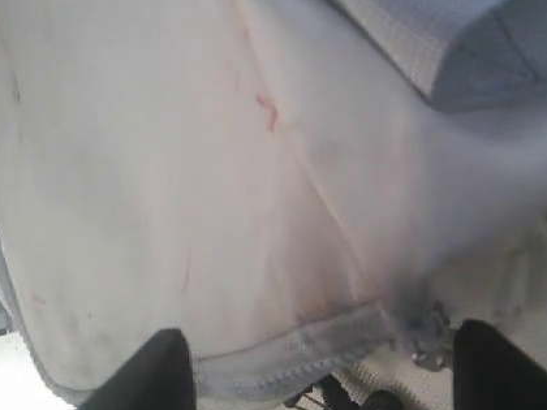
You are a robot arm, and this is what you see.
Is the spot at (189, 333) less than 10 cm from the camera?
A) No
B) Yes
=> A
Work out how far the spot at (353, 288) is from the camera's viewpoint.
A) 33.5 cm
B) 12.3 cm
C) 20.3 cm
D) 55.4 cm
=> B
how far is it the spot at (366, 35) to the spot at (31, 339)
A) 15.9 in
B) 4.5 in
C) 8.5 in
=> C
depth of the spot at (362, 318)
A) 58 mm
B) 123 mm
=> B
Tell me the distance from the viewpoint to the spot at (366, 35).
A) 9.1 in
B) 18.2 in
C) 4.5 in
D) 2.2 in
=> C
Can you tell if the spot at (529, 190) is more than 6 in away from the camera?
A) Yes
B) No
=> B
